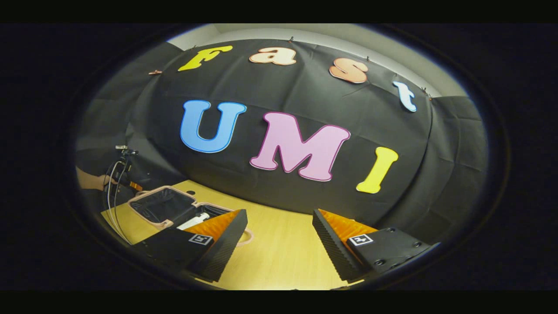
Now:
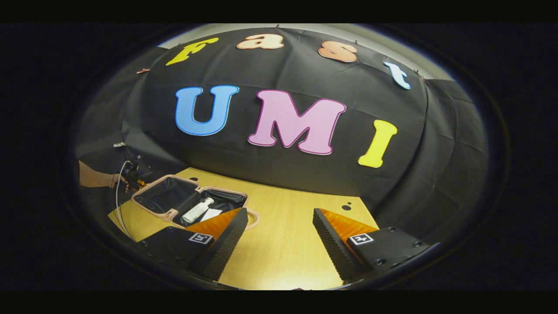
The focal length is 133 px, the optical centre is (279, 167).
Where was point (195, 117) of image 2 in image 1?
[199, 133]
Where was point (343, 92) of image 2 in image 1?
[349, 118]
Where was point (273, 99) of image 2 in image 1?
[279, 123]
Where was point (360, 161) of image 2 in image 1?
[358, 187]
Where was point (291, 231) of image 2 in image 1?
[284, 252]
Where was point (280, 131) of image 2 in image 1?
[282, 156]
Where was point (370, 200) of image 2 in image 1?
[364, 222]
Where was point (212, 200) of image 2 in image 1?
[207, 215]
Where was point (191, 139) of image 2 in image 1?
[193, 154]
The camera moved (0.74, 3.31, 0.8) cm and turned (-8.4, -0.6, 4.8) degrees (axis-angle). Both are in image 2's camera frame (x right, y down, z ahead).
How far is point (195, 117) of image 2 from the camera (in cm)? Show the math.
Same point in image 1: (199, 133)
Lens distortion: too large to triangulate
Depth ~ 47.8 cm
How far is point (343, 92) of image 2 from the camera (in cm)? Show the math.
Same point in image 1: (349, 118)
Lens distortion: too large to triangulate
Depth ~ 40.7 cm
